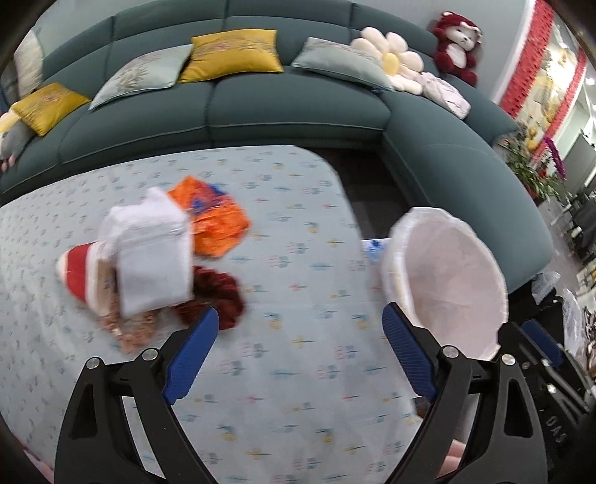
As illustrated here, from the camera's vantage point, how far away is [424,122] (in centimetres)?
72.0

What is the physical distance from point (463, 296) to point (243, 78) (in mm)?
967

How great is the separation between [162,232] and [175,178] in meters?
0.16

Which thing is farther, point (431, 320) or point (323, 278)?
point (431, 320)

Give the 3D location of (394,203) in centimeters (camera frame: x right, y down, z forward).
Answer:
(46.4, -18.9, 103.8)

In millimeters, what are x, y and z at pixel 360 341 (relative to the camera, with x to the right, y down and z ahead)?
(67, 109, 228)

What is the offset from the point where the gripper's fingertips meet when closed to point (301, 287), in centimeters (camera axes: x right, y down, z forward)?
(0.4, 1.6, 12.7)

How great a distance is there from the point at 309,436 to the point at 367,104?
97.2 centimetres

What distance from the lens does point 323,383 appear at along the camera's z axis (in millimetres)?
200

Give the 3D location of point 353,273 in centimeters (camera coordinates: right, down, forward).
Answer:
(6.7, 3.8, 27.6)

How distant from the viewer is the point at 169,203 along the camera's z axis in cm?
24.4

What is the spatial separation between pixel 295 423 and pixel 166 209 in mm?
272

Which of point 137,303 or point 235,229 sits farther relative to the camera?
point 235,229

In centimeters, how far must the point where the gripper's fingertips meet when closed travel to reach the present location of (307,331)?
11.6

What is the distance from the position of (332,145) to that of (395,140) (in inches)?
10.40

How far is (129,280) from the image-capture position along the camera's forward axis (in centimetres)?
17.2

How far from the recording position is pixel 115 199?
29.0 centimetres

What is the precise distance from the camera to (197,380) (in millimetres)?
183

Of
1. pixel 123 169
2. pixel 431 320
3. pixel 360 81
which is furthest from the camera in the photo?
pixel 360 81

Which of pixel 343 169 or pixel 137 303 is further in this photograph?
pixel 343 169

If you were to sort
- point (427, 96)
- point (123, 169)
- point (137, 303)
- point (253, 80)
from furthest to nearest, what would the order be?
point (427, 96)
point (253, 80)
point (123, 169)
point (137, 303)

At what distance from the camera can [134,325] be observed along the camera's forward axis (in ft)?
0.65

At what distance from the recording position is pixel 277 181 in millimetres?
350

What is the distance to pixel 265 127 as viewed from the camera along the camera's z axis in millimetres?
717

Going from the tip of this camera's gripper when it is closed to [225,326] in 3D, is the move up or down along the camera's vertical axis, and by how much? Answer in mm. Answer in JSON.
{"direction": "down", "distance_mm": 46}

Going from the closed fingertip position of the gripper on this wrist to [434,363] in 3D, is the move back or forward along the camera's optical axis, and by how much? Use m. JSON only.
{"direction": "back", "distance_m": 0.067}

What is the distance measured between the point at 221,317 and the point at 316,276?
119 millimetres
